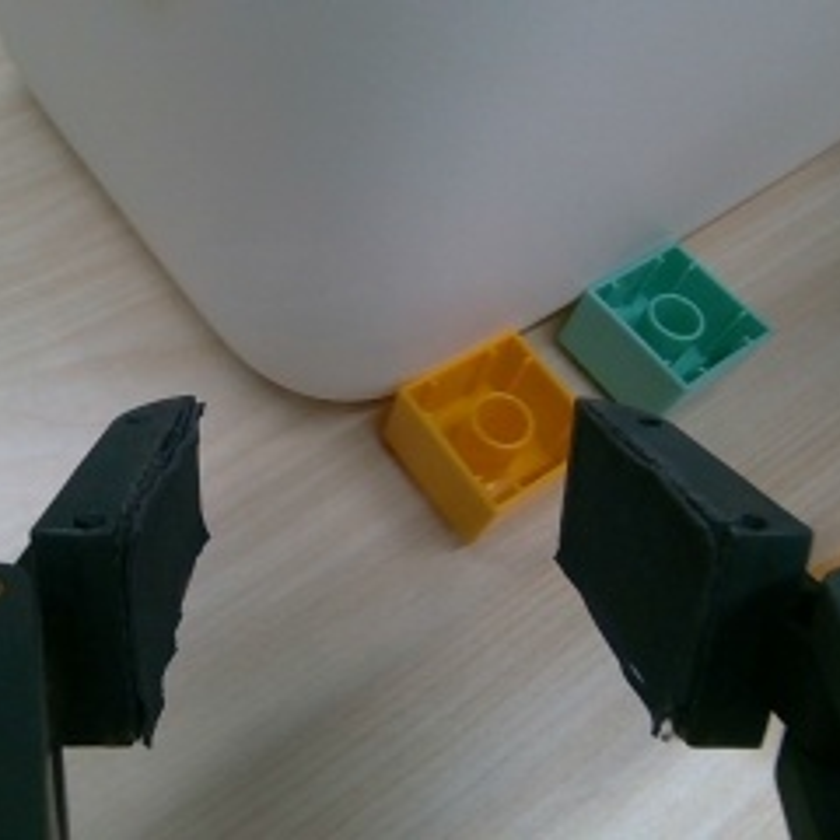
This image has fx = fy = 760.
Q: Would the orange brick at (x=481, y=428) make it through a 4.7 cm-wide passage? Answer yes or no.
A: Yes
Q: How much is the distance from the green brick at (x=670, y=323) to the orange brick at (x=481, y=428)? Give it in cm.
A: 5.8
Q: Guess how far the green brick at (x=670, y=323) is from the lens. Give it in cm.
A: 17.9
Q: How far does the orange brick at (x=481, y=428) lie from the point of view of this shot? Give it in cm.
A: 15.9
